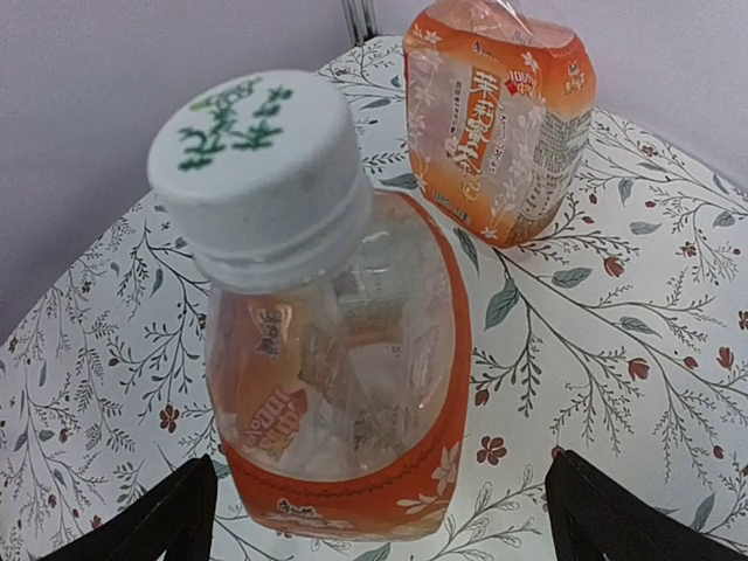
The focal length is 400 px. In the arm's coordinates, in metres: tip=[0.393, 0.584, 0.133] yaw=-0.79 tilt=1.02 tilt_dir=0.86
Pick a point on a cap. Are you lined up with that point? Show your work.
Cap: at (255, 170)
Spot straight below the gripper: (381, 482)
Gap right in the picture ≈ -0.002 m
Gap up in the picture ≈ 0.025 m
Picture right, in the arm's axes = (cos(yaw), sin(yaw)) = (cos(-0.79), sin(-0.79)) = (0.704, -0.710)
Picture up, in the arm's axes = (-sin(yaw), cos(yaw)) = (0.710, 0.704)
Move = gap right × picture right + gap up × picture up = -0.002 × (0.704, -0.710) + 0.025 × (0.710, 0.704) = (0.016, 0.019) m
Target = tip + move = (0.393, 0.584) + (0.016, 0.019) = (0.409, 0.603) m
Length of the move = √(0.016² + 0.019²) = 0.025 m
Lined up (within 0.02 m)? 0.025 ≥ 0.02, so no
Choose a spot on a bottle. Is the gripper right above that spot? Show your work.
Bottle: at (339, 336)
Spot straight below the gripper: (381, 482)
Gap right in the picture ≈ 0.001 m
Gap up in the picture ≈ 0.022 m
Picture right, in the arm's axes = (cos(yaw), sin(yaw)) = (cos(-0.79), sin(-0.79)) = (0.704, -0.710)
Picture up, in the arm's axes = (-sin(yaw), cos(yaw)) = (0.710, 0.704)
Move = gap right × picture right + gap up × picture up = 0.001 × (0.704, -0.710) + 0.022 × (0.710, 0.704) = (0.016, 0.015) m
Target = tip + move = (0.393, 0.584) + (0.016, 0.015) = (0.409, 0.599) m
Length of the move = √(0.016² + 0.015²) = 0.022 m
Lined up (within 0.02 m)? 0.022 ≥ 0.02, so no
